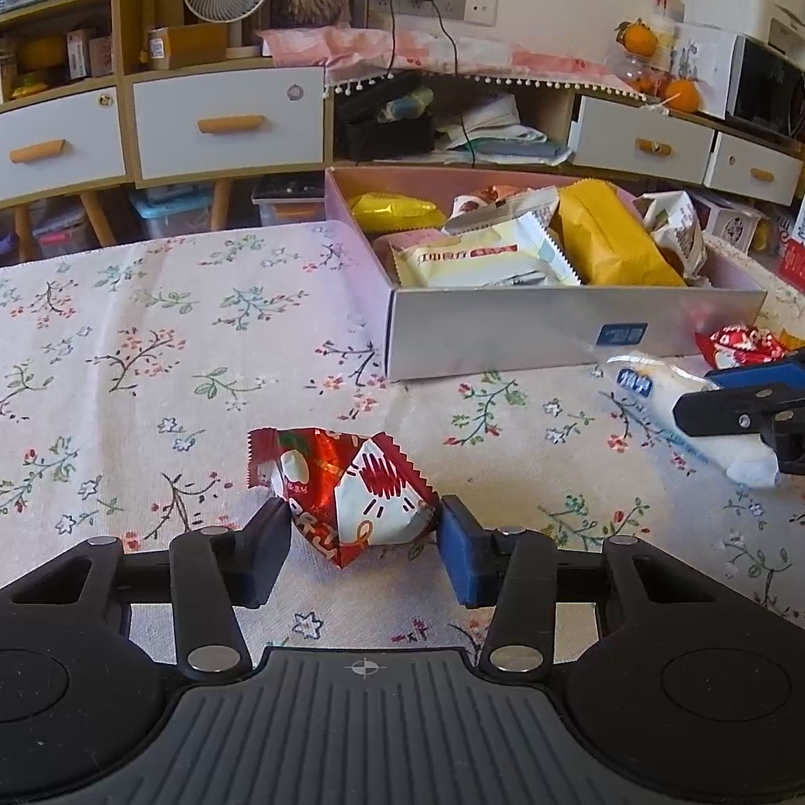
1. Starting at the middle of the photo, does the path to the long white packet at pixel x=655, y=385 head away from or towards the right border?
towards
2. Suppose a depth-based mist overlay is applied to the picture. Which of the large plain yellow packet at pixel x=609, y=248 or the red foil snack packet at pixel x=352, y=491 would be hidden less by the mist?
the red foil snack packet
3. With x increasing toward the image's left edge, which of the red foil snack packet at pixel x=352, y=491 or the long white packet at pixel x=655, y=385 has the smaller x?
the long white packet
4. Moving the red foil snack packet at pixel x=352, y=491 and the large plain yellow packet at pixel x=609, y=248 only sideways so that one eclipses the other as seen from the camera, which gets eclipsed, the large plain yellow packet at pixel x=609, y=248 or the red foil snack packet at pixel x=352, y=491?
the large plain yellow packet
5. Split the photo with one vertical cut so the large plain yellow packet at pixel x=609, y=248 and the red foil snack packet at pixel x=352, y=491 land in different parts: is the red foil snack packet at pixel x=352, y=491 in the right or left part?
left
